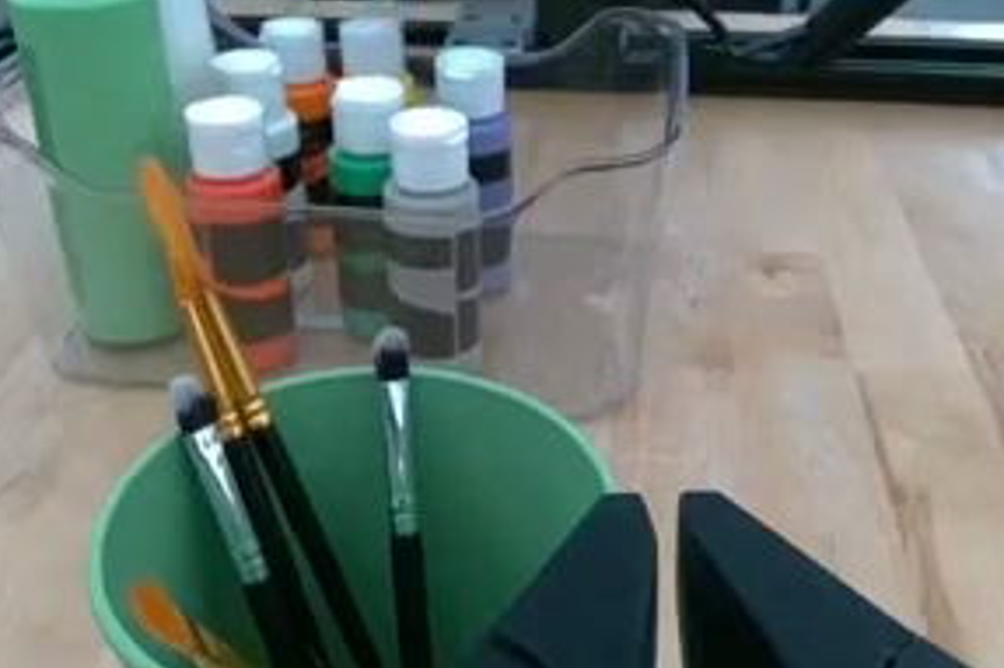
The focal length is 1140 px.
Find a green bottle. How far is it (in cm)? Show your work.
Location: (85, 8)
Opposite edges: (38, 130), (171, 101)
Size in the image = sqrt((171 - 38)^2 + (130 - 101)^2) = 136 px
True size ≈ 4.7 cm
Distance from the camera = focal length * true size / size in the image = 1140 * 4.7 / 136 = 39.4 cm
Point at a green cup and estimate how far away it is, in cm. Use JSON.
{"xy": [512, 477], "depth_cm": 21.8}
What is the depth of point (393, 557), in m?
0.222
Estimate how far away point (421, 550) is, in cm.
22.2
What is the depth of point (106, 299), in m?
0.428
